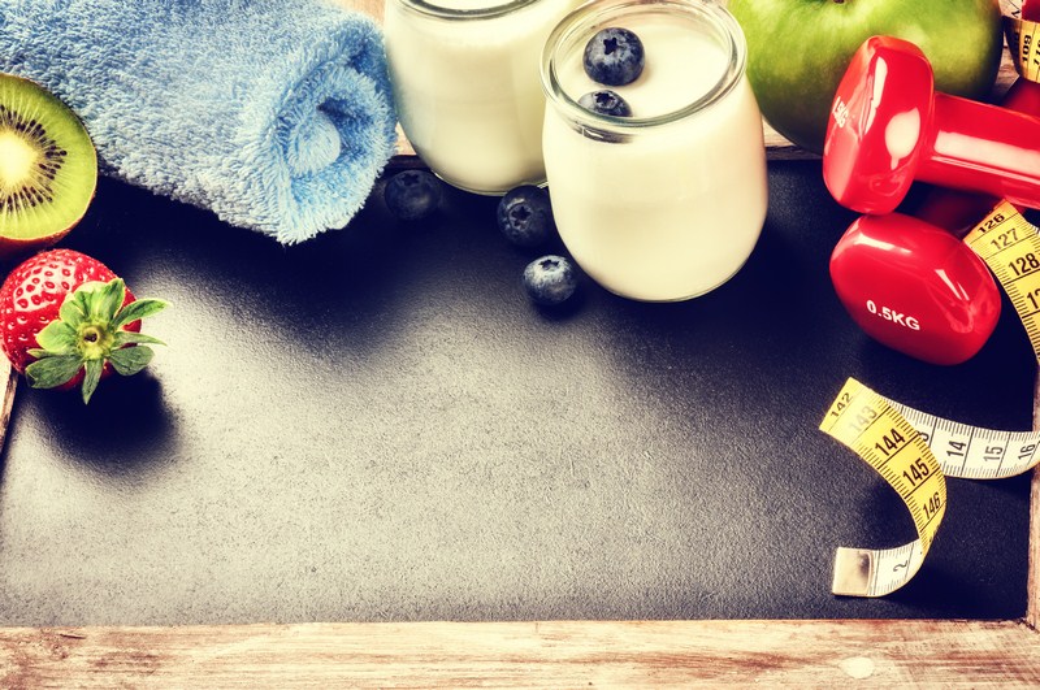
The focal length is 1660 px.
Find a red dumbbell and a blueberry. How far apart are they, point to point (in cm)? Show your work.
Red dumbbell: pixel (915, 287), depth ≈ 46.2 cm
Blueberry: pixel (614, 57), depth ≈ 46.8 cm
Difference in the image plane ≈ 10.6 cm
Depth difference = 46.8 - 46.2 = 0.6 cm
Total distance = √(difference in the image plane² + depth difference²) = √(10.6² + 0.6²) = 10.6 cm
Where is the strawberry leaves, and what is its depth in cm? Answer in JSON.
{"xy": [92, 338], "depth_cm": 50.2}
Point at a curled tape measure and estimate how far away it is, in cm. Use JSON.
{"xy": [901, 474], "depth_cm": 45.3}
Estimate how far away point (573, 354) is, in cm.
50.9
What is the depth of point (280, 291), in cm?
53.6
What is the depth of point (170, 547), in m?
0.485
